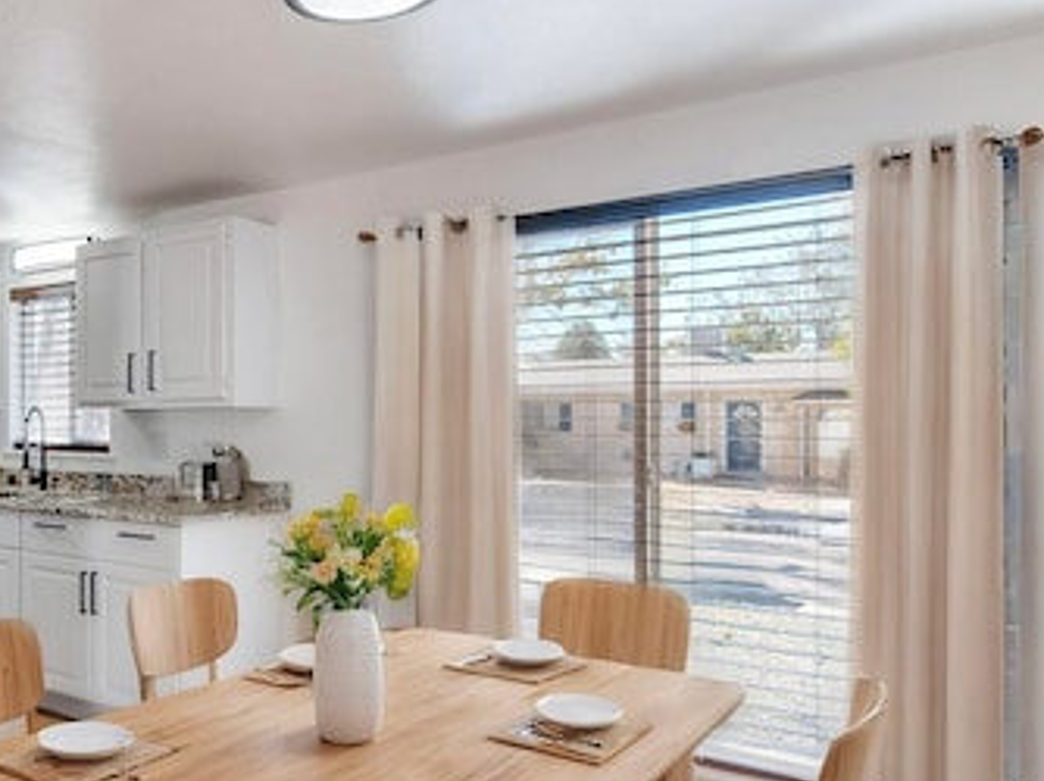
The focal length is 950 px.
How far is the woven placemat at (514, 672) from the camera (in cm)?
216.6
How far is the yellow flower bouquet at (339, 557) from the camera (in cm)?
170.4
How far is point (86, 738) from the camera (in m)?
1.599
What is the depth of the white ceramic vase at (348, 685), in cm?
167.1
